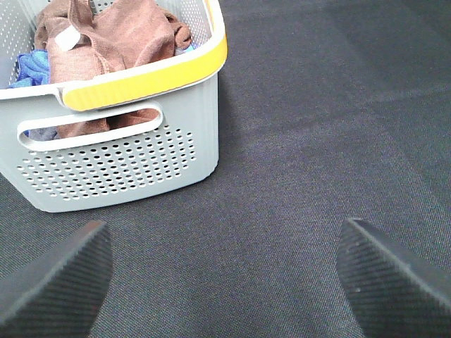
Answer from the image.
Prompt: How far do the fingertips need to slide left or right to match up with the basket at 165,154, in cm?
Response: left by 5.9 centimetres

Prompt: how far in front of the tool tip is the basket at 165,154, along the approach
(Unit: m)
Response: 0.244 metres

